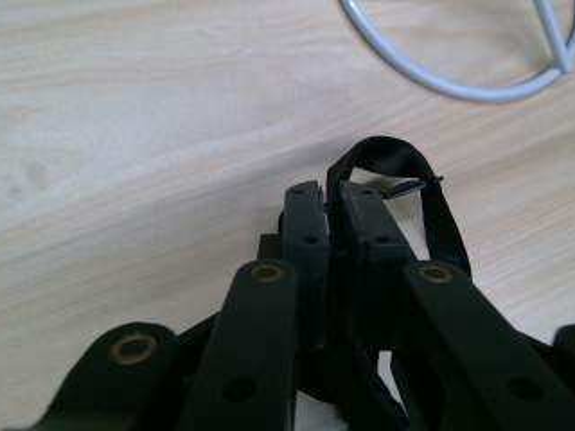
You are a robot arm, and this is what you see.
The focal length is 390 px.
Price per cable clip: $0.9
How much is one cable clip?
One cable clip costs $0.9.
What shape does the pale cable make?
It bends in a rounded curve.
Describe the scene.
A black gripper reaches in from the bottom of the photo over a light wood-grain surface. A looped black strap is at its jaws, and part of a pale cable curves across the top right corner.
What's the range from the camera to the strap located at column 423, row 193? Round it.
Around 0.16 m
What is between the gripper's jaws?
A black strap.
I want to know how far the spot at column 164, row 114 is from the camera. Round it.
Around 0.15 m
